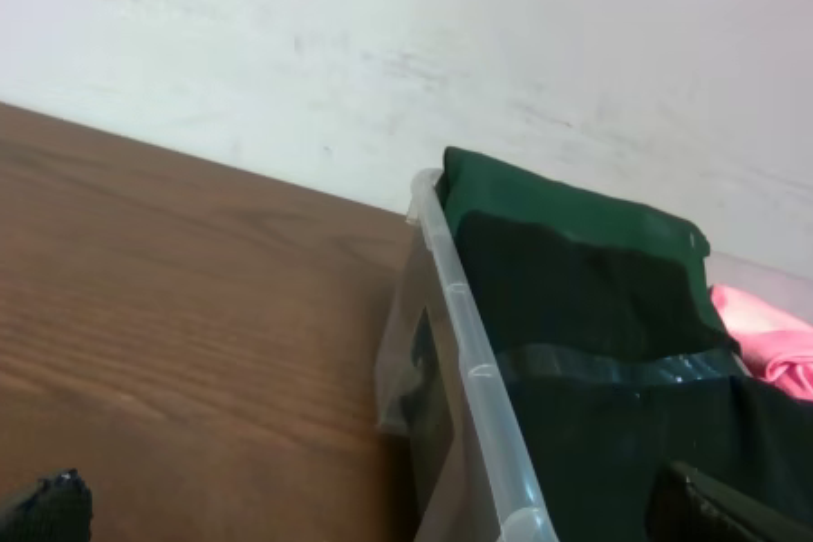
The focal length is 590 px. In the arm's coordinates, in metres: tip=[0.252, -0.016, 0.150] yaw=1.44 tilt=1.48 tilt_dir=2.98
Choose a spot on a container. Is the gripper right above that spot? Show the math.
Container: at (463, 456)
Spot straight below the gripper: below the image
Gap right in the image ≈ 0.056 m
Gap up in the image ≈ 0.071 m
Image right, in the arm's axes = (cos(yaw), sin(yaw)) = (cos(1.44), sin(1.44)) = (0.130, 0.991)
Image up, in the arm's axes = (-sin(yaw), cos(yaw)) = (-0.991, 0.130)
Move = gap right · image right + gap up · image up = 0.056 · (0.130, 0.991) + 0.071 · (-0.991, 0.130) = (-0.063, 0.065) m
Goal = tip + move = (0.252, -0.016) + (-0.063, 0.065) = (0.189, 0.049) m
Distance to move = √((-0.063)² + 0.065²) = 0.091 m
Lined up (within 0.02 m)? 0.091 ≥ 0.02, so no
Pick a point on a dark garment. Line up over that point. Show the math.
Dark garment: at (607, 432)
Spot straight below the gripper: below the image
Gap right in the image ≈ 0.099 m
Gap up in the image ≈ 0.075 m
Image right, in the arm's axes = (cos(yaw), sin(yaw)) = (cos(1.44), sin(1.44)) = (0.130, 0.991)
Image up, in the arm's axes = (-sin(yaw), cos(yaw)) = (-0.991, 0.130)
Move = gap right · image right + gap up · image up = 0.099 · (0.130, 0.991) + 0.075 · (-0.991, 0.130) = (-0.061, 0.108) m
Goal = tip + move = (0.252, -0.016) + (-0.061, 0.108) = (0.191, 0.092) m
Distance to move = √((-0.061)² + 0.108²) = 0.124 m
Lined up already (within 0.02 m)? 0.124 ≥ 0.02, so no
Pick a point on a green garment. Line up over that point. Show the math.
Green garment: at (494, 188)
Spot straight below the gripper: below the image
Gap right in the image ≈ 0.087 m
Gap up in the image ≈ 0.238 m
Image right, in the arm's axes = (cos(yaw), sin(yaw)) = (cos(1.44), sin(1.44)) = (0.130, 0.991)
Image up, in the arm's axes = (-sin(yaw), cos(yaw)) = (-0.991, 0.130)
Move = gap right · image right + gap up · image up = 0.087 · (0.130, 0.991) + 0.238 · (-0.991, 0.130) = (-0.225, 0.117) m
Goal = tip + move = (0.252, -0.016) + (-0.225, 0.117) = (0.027, 0.101) m
Distance to move = √((-0.225)² + 0.117²) = 0.254 m
Lined up already (within 0.02 m)? 0.254 ≥ 0.02, so no
